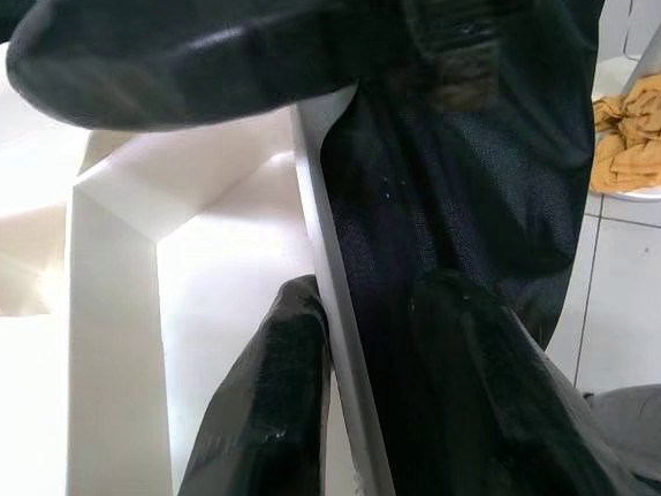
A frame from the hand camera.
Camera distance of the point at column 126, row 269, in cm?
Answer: 14.5 cm
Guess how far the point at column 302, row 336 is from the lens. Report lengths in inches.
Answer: 2.9 in
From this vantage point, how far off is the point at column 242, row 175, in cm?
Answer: 15.7 cm
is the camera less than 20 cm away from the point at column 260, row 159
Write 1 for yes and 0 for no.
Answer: 1
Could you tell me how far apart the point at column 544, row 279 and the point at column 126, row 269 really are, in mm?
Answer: 122 mm
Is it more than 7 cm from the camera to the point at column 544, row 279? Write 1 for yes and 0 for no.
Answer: 1
